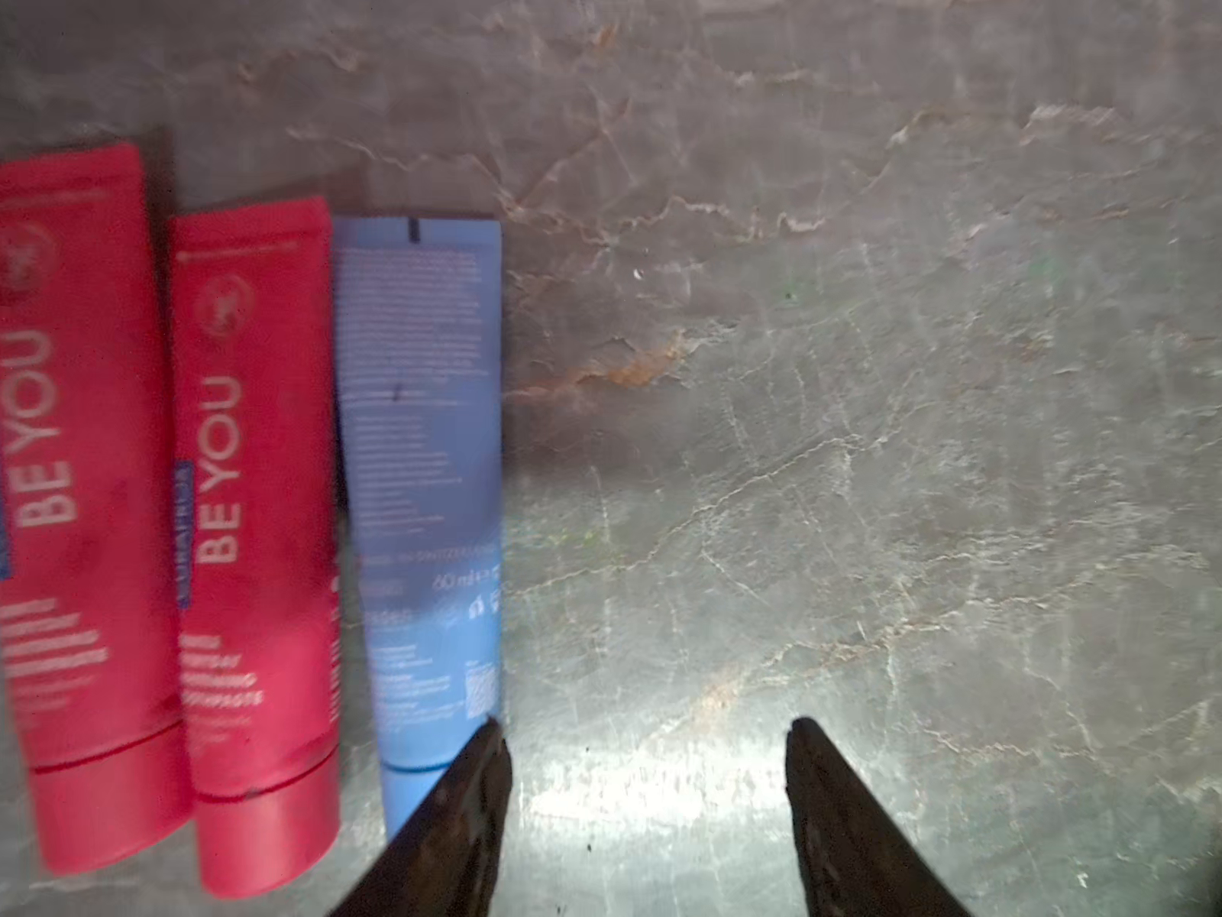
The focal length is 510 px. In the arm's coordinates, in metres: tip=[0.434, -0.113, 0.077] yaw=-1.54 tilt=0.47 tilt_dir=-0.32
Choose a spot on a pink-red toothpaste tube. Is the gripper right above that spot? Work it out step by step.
Pink-red toothpaste tube: pixel (49, 224)
Going straight down, the gripper lands at: (612, 626)
Error right in the picture ≈ -0.132 m
Error up in the picture ≈ 0.099 m
Picture right, in the arm's axes = (cos(yaw), sin(yaw)) = (cos(-1.54), sin(-1.54)) = (0.031, -1.000)
Picture up, in the arm's axes = (-sin(yaw), cos(yaw)) = (1.000, 0.031)
Move = error right × picture right + error up × picture up = -0.132 × (0.031, -1.000) + 0.099 × (1.000, 0.031) = (0.095, 0.135) m
Goal = tip + move = (0.434, -0.113) + (0.095, 0.135) = (0.529, 0.022) m
Distance to move = √(0.095² + 0.135²) = 0.165 m
Lined up (within 0.02 m)? 0.165 ≥ 0.02, so no
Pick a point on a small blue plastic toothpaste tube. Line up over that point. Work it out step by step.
Small blue plastic toothpaste tube: pixel (415, 269)
Going straight down, the gripper lands at: (612, 626)
Error right in the picture ≈ -0.053 m
Error up in the picture ≈ 0.095 m
Picture right, in the arm's axes = (cos(yaw), sin(yaw)) = (cos(-1.54), sin(-1.54)) = (0.031, -1.000)
Picture up, in the arm's axes = (-sin(yaw), cos(yaw)) = (1.000, 0.031)
Move = error right × picture right + error up × picture up = -0.053 × (0.031, -1.000) + 0.095 × (1.000, 0.031) = (0.093, 0.056) m
Goal = tip + move = (0.434, -0.113) + (0.093, 0.056) = (0.527, -0.057) m
Distance to move = √(0.093² + 0.056²) = 0.109 m
Already lined up (within 0.02 m)? 0.109 ≥ 0.02, so no
